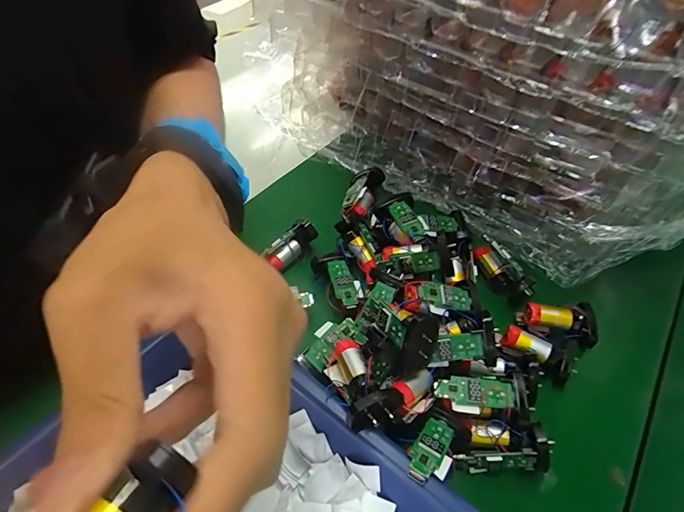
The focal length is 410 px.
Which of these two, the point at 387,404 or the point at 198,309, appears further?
the point at 387,404

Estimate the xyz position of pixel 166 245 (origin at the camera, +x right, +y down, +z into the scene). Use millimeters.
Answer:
(-55, -3, 129)

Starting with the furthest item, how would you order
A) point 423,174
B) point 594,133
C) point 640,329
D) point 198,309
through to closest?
point 640,329 → point 423,174 → point 594,133 → point 198,309

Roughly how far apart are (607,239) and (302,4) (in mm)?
281

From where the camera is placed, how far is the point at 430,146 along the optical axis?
13.34 inches

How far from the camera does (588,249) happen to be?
0.302 meters

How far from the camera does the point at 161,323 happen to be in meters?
0.129

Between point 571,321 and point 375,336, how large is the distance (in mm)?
144

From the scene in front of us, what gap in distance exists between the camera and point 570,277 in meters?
0.321

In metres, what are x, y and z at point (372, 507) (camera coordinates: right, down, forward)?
(0.016, 0.128, 0.211)

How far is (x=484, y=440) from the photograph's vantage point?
0.239 m

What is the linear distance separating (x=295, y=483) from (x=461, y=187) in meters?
0.255

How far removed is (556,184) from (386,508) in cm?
23.6

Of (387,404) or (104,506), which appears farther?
(387,404)

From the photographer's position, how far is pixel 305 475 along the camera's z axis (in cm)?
22.5

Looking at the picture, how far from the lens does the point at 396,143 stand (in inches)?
14.55

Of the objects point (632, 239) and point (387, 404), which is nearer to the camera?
point (387, 404)

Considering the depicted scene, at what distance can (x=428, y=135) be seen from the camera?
1.086 ft

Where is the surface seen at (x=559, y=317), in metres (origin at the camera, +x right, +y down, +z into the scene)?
(0.152, 0.043, 0.288)

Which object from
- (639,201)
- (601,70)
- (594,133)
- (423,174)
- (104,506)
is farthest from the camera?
(423,174)

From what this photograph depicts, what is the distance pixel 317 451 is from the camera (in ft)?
0.743

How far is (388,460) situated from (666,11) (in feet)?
0.858

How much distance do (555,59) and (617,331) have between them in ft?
1.343
